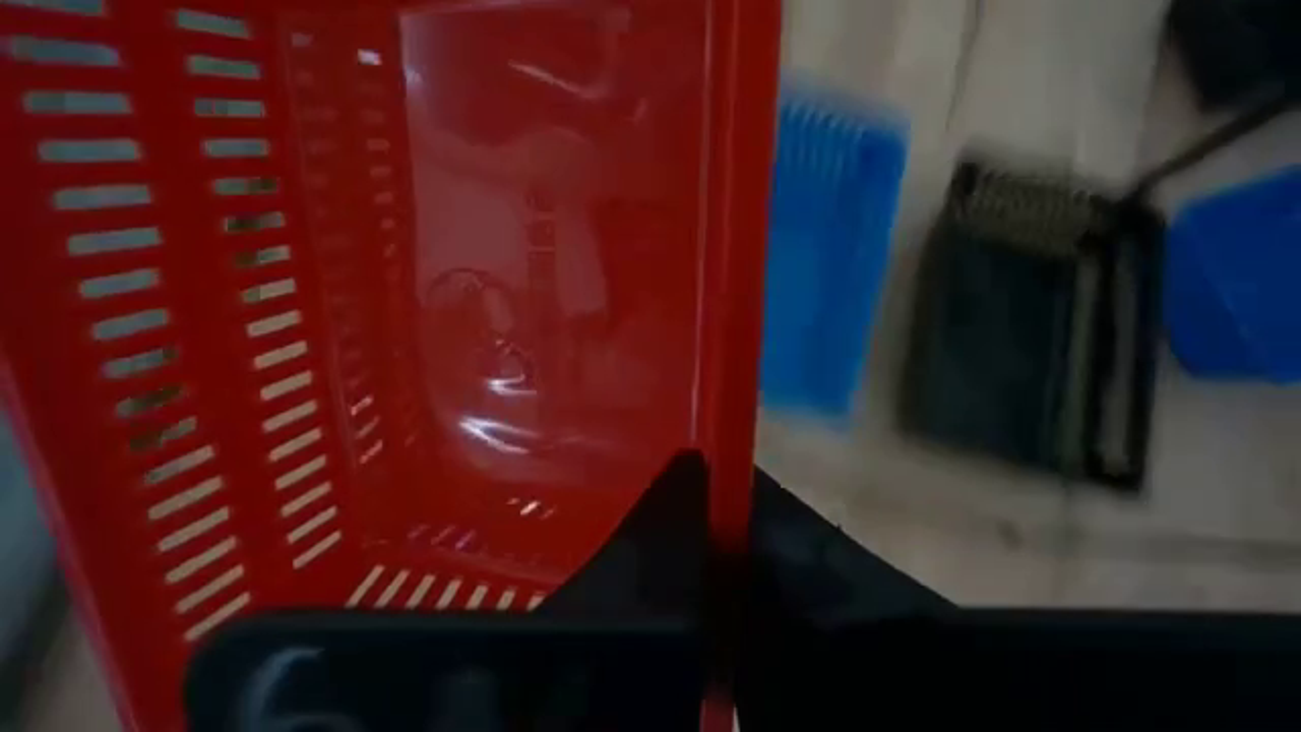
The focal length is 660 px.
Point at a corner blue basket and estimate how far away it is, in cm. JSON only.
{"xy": [1234, 232], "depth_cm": 38.7}
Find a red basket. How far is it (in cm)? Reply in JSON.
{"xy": [381, 257], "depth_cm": 19.1}
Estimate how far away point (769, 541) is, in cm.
7.4
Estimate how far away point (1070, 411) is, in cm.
34.5
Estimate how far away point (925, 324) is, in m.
0.36
